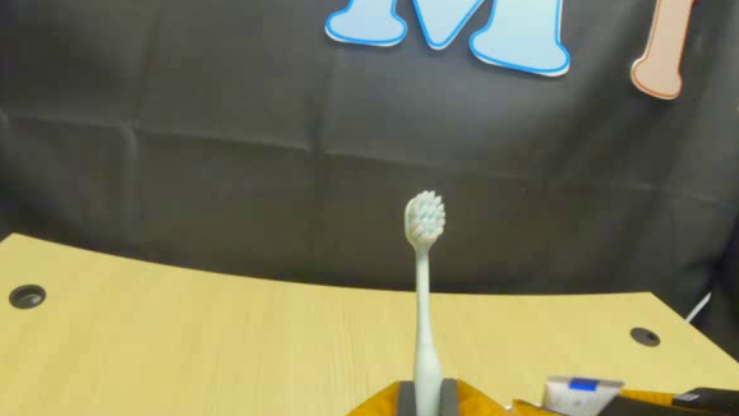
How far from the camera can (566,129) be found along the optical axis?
0.69 m

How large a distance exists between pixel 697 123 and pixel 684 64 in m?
0.15

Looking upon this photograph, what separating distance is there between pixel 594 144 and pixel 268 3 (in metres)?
0.67

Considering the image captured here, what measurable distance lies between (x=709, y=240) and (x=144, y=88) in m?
1.21

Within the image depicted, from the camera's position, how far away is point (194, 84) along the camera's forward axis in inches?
24.54

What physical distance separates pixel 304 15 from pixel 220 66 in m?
0.17

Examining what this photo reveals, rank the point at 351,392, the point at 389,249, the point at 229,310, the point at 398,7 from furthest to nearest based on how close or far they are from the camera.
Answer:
1. the point at 389,249
2. the point at 398,7
3. the point at 229,310
4. the point at 351,392

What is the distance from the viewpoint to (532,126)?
0.69 m

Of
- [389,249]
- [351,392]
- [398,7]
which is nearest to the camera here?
[351,392]

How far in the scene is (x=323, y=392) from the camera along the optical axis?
15.81 inches

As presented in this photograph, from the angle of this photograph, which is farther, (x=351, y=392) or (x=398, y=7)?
(x=398, y=7)

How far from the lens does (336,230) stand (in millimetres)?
716

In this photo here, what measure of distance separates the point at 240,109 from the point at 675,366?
2.832 feet

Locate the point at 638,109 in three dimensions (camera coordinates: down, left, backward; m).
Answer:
(-0.229, -0.533, -0.667)

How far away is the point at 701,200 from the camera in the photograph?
26.59 inches

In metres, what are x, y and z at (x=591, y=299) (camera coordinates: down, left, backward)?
(0.206, -0.426, -0.692)

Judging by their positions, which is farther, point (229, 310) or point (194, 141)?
point (194, 141)

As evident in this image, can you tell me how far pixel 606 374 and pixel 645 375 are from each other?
7.1 centimetres

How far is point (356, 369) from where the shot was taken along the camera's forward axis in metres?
0.45

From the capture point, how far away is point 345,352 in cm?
47.9

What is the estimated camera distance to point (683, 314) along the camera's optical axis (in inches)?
27.81

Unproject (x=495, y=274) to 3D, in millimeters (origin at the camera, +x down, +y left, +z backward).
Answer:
(153, -248, -771)
